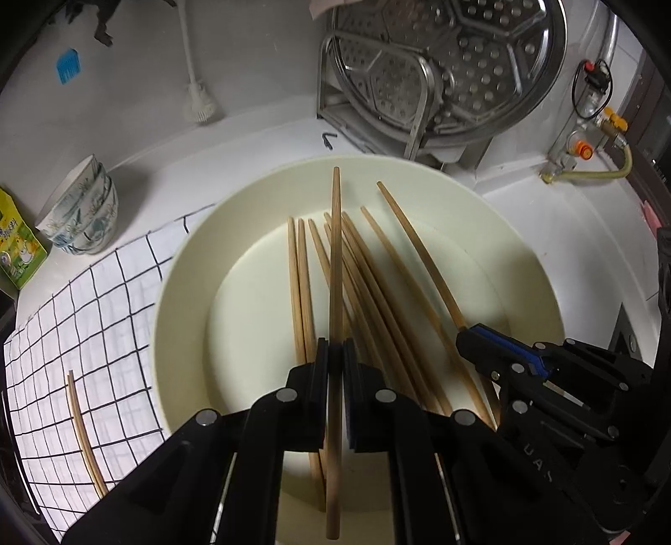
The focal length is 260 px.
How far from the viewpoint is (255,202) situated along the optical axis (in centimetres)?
19.1

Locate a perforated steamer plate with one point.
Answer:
(453,63)

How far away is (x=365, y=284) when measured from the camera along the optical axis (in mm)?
205

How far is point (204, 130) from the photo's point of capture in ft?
0.990

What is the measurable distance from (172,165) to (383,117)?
1.028 feet

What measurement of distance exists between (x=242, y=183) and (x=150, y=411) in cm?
27.8

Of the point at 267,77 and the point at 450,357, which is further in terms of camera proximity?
the point at 267,77

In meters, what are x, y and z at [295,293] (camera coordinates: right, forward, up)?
(-0.030, 0.199, -0.009)

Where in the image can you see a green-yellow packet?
(17,243)

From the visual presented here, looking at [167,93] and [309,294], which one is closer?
[309,294]

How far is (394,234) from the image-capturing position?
234 millimetres

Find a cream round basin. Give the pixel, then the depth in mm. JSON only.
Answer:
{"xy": [189, 268], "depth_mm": 157}

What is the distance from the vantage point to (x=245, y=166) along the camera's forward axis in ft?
1.017

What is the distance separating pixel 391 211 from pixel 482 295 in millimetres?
120

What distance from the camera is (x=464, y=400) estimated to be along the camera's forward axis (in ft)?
0.549

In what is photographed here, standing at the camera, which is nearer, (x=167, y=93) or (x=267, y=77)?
(x=167, y=93)

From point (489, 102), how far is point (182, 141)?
39.5 centimetres

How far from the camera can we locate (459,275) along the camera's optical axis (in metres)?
0.220

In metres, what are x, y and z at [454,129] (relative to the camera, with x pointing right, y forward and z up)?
(0.116, 0.199, 0.147)

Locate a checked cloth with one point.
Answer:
(84, 327)

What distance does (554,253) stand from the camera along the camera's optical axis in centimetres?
28.4
